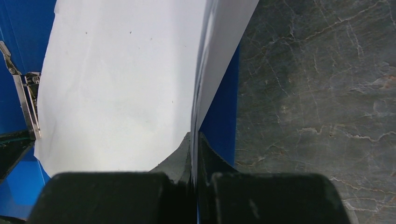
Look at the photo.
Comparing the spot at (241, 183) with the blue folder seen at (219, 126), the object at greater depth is the blue folder seen at (219, 126).
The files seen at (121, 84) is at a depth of 173mm.
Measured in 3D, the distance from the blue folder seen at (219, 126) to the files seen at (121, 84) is 91mm.
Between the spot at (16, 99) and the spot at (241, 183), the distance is 308mm.
